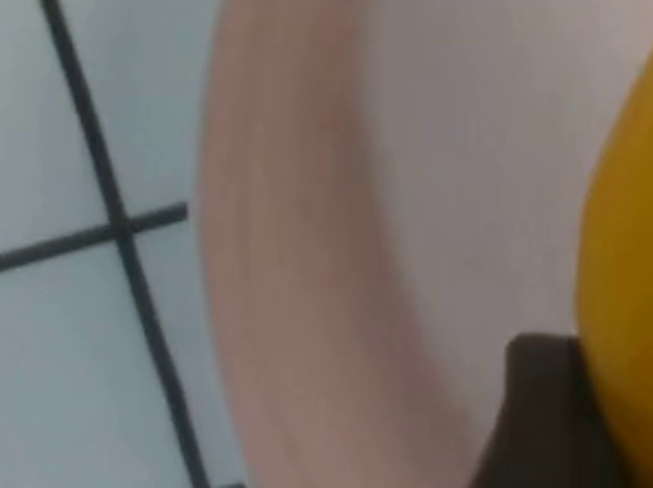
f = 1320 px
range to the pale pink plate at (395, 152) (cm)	18
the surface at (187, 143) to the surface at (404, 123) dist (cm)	3
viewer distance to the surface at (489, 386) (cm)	18
